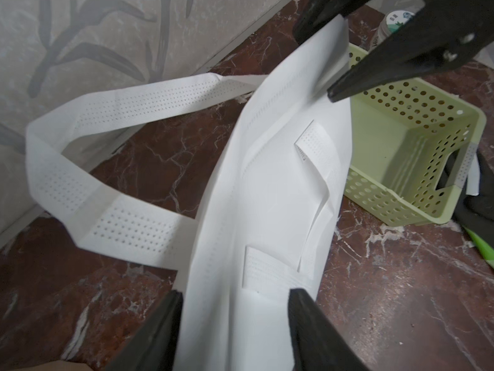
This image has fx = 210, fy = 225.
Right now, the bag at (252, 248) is 3.2 cm from the gripper tips.
